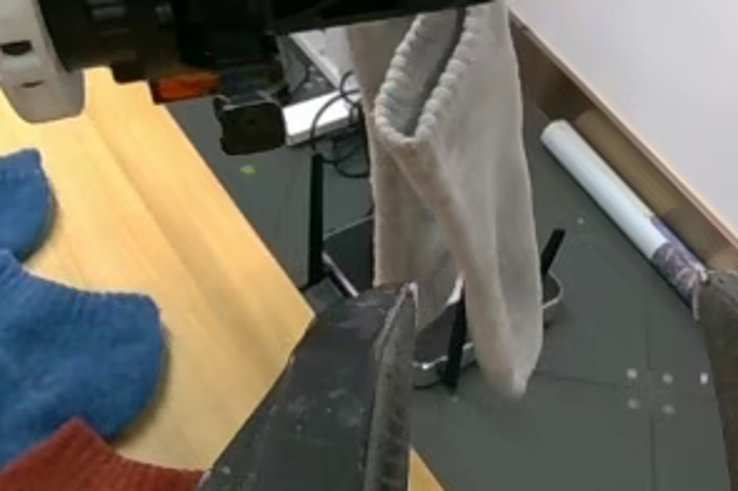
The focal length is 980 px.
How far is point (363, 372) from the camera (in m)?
0.080
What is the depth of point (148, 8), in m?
0.188
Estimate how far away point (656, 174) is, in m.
1.358
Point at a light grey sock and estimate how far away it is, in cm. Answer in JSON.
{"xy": [451, 181], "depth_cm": 27.7}
